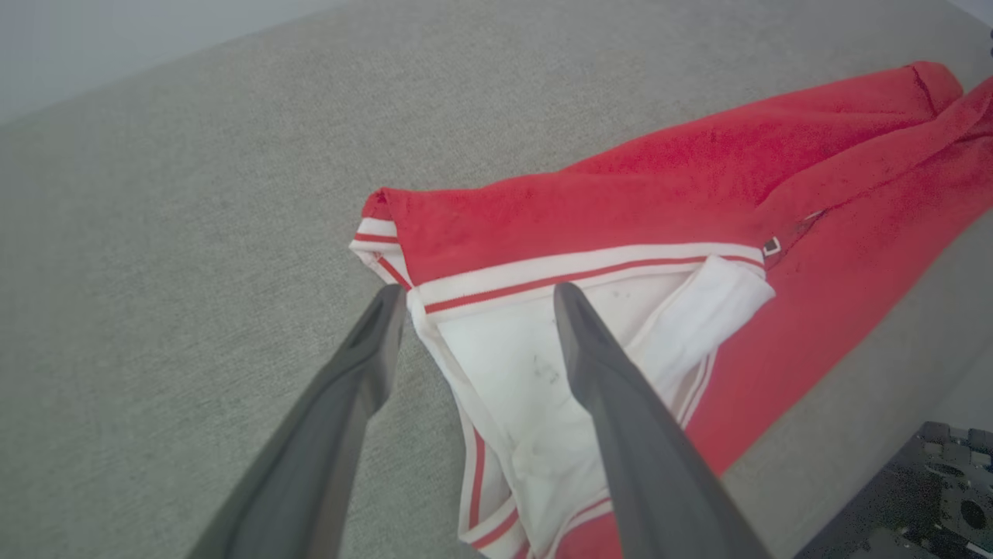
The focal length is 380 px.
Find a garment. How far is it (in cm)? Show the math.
Pixel: (659, 186)
Opposite edges: (663, 131), (739, 455)
Apparent size = sqrt((739 - 663)^2 + (455 - 131)^2) = 333 px
Actual size: about 18.3 cm
Distance = focal length * actual size / apparent size = 380 * 18.3 / 333 = 20.9 cm
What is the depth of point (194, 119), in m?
0.26
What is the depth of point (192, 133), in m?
0.25
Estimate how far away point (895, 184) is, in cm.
22.7
